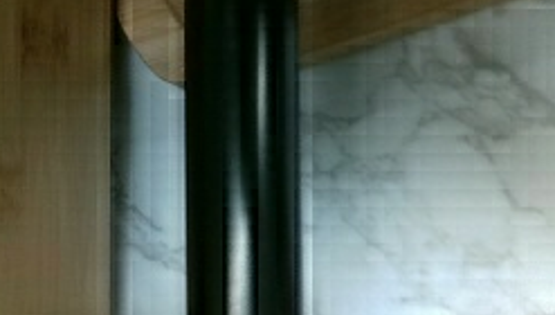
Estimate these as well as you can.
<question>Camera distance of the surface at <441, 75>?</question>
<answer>Estimated at 206 millimetres.</answer>
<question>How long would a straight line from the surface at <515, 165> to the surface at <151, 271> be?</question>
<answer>Roughly 114 millimetres.</answer>
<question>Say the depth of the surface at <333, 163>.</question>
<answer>The surface at <333, 163> sits about 211 millimetres away.</answer>
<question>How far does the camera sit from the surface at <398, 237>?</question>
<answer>It's roughly 209 millimetres from the lens.</answer>
